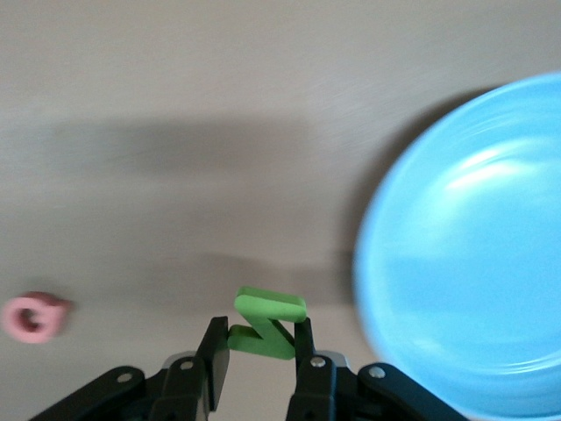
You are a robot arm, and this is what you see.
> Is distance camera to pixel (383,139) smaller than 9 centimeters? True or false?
False.
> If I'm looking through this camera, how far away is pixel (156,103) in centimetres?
Roughly 19.2 centimeters.
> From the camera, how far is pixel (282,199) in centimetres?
Roughly 20.2 centimeters.
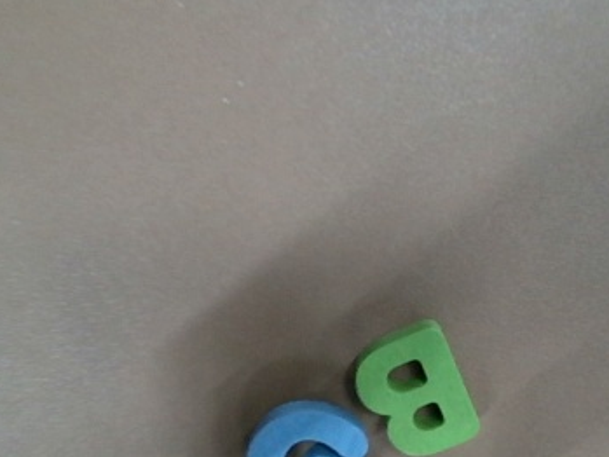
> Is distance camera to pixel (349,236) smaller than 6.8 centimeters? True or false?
False.
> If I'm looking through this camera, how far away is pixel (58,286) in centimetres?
Roughly 17.2 centimeters.
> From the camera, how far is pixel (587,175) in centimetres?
Roughly 16.2 centimeters.
